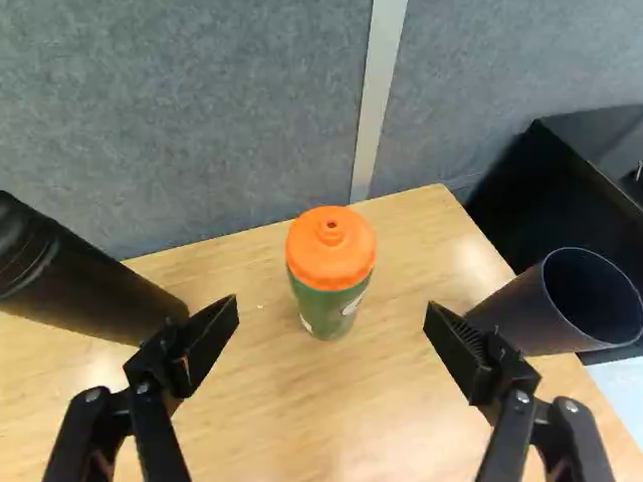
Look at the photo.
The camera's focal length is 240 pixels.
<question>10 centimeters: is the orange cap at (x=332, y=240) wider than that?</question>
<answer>No</answer>
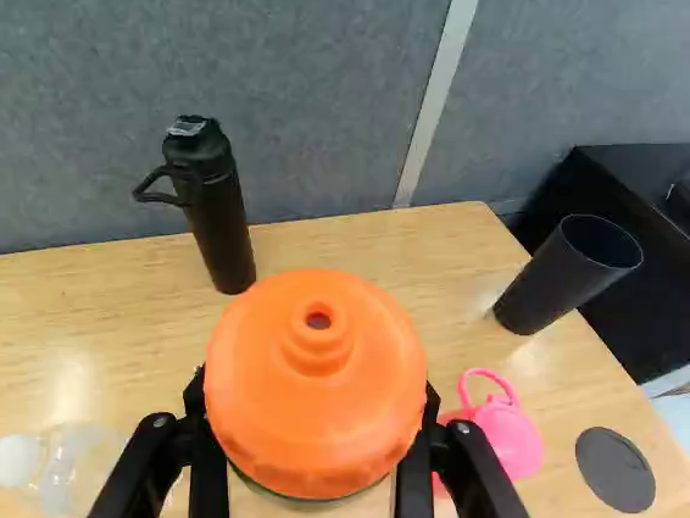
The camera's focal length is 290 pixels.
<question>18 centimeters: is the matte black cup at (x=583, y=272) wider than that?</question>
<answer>No</answer>
